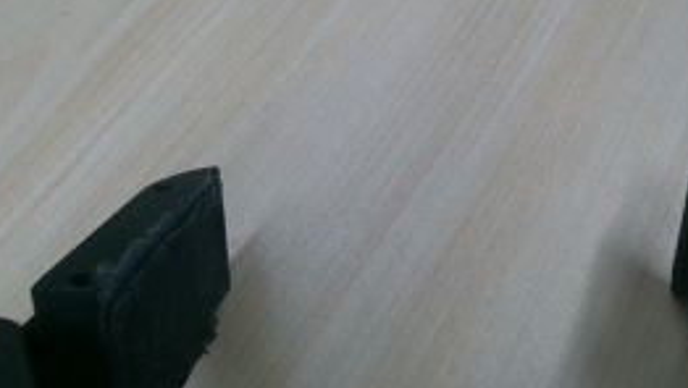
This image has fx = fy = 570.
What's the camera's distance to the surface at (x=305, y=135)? about 119 mm
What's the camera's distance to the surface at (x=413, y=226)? about 108 mm
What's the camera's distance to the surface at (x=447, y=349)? about 98 mm
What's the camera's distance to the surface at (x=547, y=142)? about 113 mm
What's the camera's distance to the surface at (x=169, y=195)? about 81 mm
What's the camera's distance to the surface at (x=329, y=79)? about 124 mm
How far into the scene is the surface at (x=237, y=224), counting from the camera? about 112 mm
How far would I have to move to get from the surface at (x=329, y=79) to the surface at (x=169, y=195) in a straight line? about 54 mm
